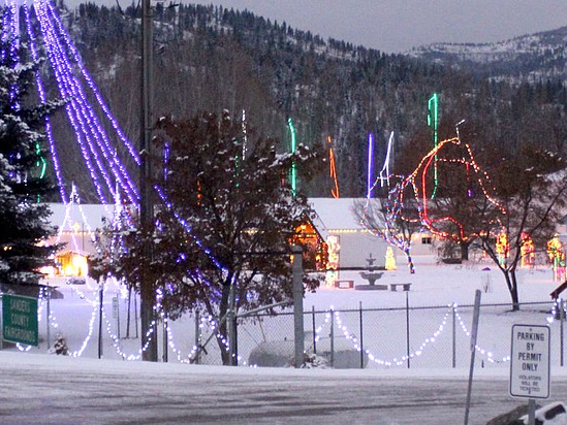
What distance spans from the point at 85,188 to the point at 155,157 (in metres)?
51.7

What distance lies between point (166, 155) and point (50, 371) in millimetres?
9527

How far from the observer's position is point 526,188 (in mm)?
47097

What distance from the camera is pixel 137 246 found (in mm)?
26521

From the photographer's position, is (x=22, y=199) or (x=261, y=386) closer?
(x=261, y=386)

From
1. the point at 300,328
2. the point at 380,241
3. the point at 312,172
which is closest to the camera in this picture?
the point at 300,328

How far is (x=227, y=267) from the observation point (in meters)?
27.1

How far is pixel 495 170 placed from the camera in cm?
5124

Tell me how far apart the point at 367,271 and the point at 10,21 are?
32.6m

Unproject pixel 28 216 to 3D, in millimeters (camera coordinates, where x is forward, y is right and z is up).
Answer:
(31072, -7281, -107)

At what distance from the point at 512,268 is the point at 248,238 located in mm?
20329

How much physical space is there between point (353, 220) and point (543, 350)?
6809 cm

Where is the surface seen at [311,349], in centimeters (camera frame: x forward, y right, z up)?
(2863, 70, -352)

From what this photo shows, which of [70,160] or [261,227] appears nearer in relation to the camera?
[261,227]

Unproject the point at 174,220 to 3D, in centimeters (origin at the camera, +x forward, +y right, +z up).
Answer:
(2683, -267, -19)

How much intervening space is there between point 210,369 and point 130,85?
5731 centimetres

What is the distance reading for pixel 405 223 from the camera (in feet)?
239

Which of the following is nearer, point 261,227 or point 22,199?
point 261,227

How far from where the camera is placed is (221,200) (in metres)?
27.1

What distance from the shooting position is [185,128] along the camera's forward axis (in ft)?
89.6

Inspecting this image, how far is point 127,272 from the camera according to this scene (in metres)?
26.7

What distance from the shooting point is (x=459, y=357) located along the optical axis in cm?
3057

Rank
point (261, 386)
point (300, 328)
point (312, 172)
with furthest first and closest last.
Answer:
point (312, 172), point (300, 328), point (261, 386)
